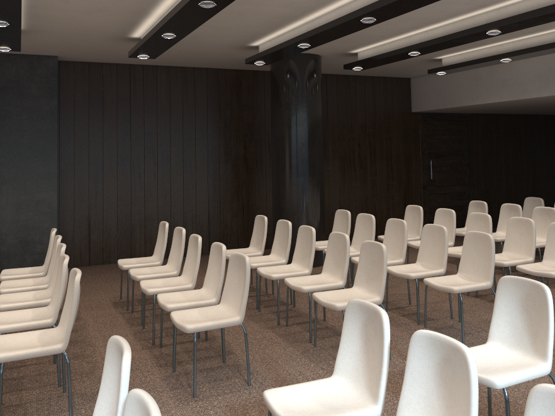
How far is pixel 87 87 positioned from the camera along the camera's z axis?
834cm

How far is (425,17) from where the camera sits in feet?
19.5

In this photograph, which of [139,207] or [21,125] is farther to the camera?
[139,207]

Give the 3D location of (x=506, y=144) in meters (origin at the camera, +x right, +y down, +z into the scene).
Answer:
(5.03, -1.41, 12.15)

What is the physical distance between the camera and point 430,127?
11293mm

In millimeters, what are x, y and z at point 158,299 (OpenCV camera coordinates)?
(-1007, 760, 4798)

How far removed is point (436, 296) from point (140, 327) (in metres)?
3.31

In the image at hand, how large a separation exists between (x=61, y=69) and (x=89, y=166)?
154cm

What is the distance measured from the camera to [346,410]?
2750 mm

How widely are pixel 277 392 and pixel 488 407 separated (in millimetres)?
1555

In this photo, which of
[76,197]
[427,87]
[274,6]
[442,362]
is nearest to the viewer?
[442,362]

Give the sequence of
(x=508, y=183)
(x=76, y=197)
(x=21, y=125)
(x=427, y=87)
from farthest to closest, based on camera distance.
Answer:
(x=508, y=183) → (x=427, y=87) → (x=76, y=197) → (x=21, y=125)

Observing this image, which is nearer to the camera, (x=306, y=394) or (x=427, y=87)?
(x=306, y=394)

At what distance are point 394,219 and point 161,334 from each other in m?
2.95

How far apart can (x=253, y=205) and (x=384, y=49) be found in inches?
144

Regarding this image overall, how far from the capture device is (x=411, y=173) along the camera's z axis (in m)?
11.1

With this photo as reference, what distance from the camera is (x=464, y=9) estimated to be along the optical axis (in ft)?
18.3

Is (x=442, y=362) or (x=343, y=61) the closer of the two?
(x=442, y=362)

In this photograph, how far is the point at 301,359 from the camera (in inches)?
185

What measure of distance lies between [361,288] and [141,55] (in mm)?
3909

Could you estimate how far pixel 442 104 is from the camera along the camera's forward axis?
10.2 metres

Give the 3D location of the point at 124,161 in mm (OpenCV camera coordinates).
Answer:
(-2429, -729, 8684)

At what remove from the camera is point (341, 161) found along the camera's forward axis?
409 inches
